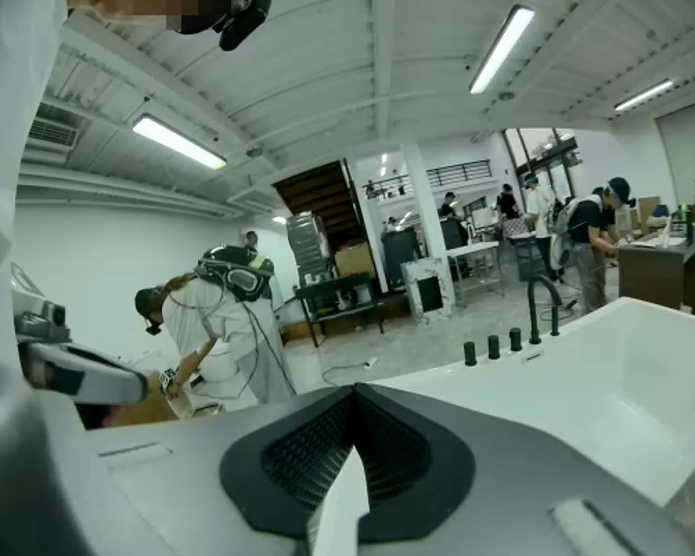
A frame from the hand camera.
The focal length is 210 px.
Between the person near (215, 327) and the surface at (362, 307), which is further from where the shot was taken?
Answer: surface at (362, 307)
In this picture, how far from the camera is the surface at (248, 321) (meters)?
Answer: 1.03
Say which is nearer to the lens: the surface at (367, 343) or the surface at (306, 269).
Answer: surface at (367, 343)
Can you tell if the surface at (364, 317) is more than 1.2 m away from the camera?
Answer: Yes
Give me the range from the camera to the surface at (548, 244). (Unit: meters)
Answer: 2.05
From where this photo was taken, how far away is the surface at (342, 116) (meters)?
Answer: 2.15
